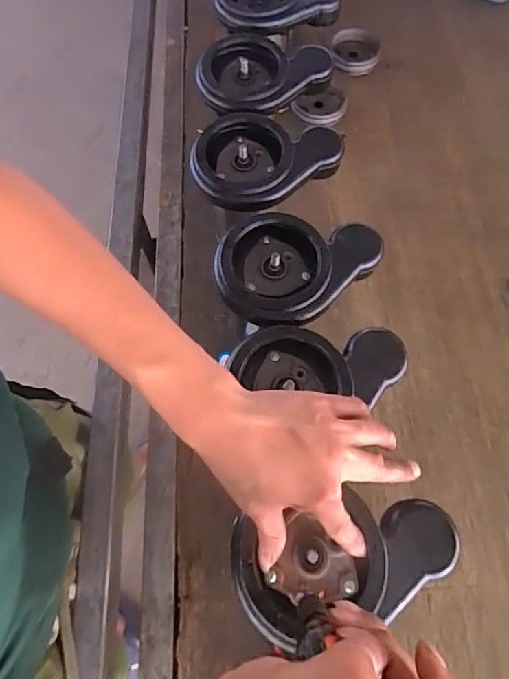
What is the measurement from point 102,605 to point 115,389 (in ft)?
0.757

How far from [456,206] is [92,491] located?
0.627m

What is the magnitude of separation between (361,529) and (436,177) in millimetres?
555

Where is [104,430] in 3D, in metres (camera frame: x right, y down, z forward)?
(-0.186, 0.107, 0.607)

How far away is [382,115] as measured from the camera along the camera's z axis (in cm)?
76.2

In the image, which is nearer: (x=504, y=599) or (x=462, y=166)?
(x=504, y=599)

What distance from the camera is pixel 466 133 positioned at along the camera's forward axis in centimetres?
75.7

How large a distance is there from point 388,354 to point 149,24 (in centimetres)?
80.9

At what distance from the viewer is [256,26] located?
1.934 ft

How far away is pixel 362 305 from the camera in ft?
2.114

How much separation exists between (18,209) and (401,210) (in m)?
0.562

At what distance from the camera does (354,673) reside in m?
0.228

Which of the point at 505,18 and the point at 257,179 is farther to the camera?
the point at 505,18

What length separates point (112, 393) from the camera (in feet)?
2.041

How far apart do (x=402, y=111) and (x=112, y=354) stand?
686 mm

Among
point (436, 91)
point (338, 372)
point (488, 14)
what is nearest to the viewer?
point (338, 372)

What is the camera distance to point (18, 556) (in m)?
0.393

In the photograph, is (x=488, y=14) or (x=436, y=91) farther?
(x=488, y=14)

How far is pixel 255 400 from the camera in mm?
353

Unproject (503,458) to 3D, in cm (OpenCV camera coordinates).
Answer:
(28.7, 13.0, 59.1)

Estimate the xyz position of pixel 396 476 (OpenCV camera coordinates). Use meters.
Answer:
(0.107, 0.100, 0.388)

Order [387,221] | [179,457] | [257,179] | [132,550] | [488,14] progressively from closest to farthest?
[257,179] → [179,457] → [387,221] → [488,14] → [132,550]

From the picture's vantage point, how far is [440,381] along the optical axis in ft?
2.049
